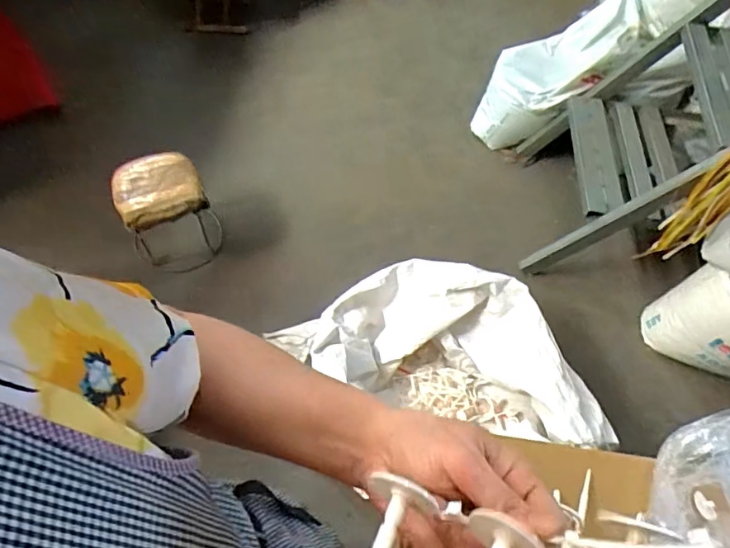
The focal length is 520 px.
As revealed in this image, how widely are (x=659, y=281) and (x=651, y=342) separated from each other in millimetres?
172

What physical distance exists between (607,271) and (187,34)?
1.727 m

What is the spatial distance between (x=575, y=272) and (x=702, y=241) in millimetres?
325

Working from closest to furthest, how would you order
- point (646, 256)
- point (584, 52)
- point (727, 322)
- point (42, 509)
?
point (42, 509), point (727, 322), point (646, 256), point (584, 52)

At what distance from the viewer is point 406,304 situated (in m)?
1.400

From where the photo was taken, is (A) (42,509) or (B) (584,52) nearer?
(A) (42,509)

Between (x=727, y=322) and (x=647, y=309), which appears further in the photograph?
(x=647, y=309)

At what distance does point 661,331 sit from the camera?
1.414 meters

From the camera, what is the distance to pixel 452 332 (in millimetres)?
1367

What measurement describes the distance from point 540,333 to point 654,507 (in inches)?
27.63

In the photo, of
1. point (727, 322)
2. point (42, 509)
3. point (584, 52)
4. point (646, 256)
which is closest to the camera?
point (42, 509)

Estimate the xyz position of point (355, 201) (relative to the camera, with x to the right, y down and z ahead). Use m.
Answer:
(-0.034, -0.259, 1.862)

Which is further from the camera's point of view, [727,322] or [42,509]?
[727,322]

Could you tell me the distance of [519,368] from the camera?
1238 mm

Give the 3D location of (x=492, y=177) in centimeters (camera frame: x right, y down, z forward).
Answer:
(42.8, -32.6, 174.4)

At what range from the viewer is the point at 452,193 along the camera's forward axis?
5.693ft

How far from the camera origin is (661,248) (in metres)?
1.322

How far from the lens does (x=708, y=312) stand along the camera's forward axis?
4.224 feet

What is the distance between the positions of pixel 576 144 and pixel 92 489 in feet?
5.366

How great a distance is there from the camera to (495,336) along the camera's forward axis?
1.367 m

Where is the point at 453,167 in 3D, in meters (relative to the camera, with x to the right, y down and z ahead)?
(0.302, -0.364, 1.768)

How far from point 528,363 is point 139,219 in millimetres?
1051

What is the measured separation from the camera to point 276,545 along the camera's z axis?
1.523 feet
